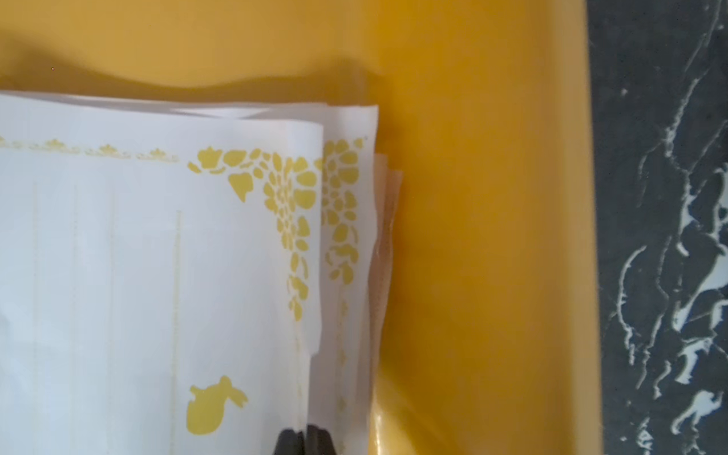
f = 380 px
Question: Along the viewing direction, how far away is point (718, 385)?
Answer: 6.6 inches

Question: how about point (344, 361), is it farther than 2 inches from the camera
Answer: yes

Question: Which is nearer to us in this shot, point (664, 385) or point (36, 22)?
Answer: point (36, 22)

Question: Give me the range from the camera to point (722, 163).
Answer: 6.3 inches

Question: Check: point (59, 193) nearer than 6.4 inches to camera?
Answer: yes

